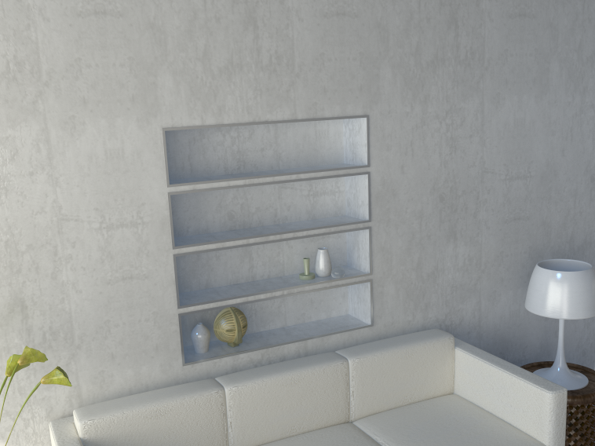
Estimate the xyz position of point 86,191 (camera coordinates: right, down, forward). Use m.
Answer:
(-0.79, -0.12, 2.63)

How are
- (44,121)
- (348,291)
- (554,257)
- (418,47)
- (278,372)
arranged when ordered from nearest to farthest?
(44,121)
(278,372)
(418,47)
(348,291)
(554,257)

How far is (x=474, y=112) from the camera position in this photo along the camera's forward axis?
3363 millimetres

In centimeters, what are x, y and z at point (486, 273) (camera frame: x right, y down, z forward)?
(96, 26, 355)

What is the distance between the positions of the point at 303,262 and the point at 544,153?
4.54 ft

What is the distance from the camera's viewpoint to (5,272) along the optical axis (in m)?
2.55

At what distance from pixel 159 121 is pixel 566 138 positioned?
215cm

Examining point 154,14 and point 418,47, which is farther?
point 418,47

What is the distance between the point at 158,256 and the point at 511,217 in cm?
183

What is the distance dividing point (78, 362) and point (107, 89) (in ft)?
3.48

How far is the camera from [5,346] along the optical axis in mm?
2583

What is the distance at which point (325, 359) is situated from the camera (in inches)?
118

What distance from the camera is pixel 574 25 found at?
355cm

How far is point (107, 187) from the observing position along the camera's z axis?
2.66 metres

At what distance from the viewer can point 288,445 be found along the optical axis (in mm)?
2815

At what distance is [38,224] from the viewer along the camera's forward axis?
2573 millimetres

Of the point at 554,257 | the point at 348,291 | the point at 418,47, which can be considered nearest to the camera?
the point at 418,47

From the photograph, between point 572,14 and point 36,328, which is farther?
point 572,14

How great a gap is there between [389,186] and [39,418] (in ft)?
5.85

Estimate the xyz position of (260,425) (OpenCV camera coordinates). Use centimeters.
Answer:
(-15, 83, 283)

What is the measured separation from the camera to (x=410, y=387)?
3.14 m

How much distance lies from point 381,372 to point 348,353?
0.17m

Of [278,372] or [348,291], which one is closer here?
[278,372]
